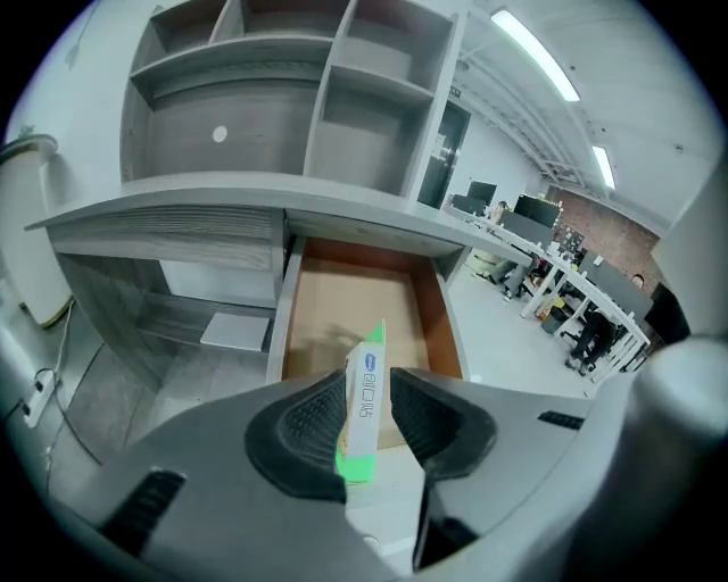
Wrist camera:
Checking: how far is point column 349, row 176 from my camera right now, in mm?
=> Maybe 458 mm.
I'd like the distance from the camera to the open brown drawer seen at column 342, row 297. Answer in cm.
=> Looks like 22.9 cm.
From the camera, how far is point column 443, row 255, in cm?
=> It's 22.9 cm away.
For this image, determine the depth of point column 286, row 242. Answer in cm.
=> Point column 286, row 242 sits about 17.2 cm away.
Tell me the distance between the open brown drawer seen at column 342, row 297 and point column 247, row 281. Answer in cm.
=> The distance is about 12.6 cm.
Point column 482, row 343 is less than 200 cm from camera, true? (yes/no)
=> Yes.
